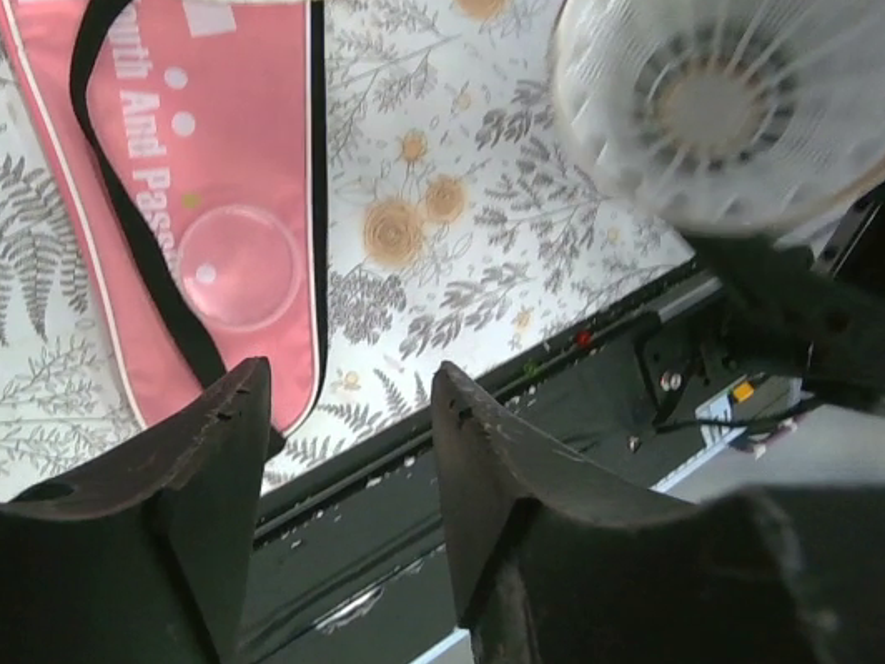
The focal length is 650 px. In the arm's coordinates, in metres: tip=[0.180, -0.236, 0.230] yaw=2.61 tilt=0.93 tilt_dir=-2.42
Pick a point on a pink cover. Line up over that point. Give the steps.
Pink cover: pixel (197, 97)
Where the gripper would land: (202, 327)
Error right in the image ~ -0.003 m
Error up in the image ~ 0.118 m
Image right, in the arm's axes = (cos(yaw), sin(yaw)) = (cos(2.61), sin(2.61)) = (-0.862, 0.507)
Image up, in the arm's axes = (-sin(yaw), cos(yaw)) = (-0.507, -0.862)
Move = error right * image right + error up * image up = -0.003 * (-0.862, 0.507) + 0.118 * (-0.507, -0.862) = (-0.057, -0.103) m
New position = tip + move = (0.180, -0.236) + (-0.057, -0.103) = (0.123, -0.339) m
Distance to move = sqrt((-0.057)**2 + (-0.103)**2) = 0.118 m
Lined up before the move (within 0.02 m)? 0.118 >= 0.02, so no
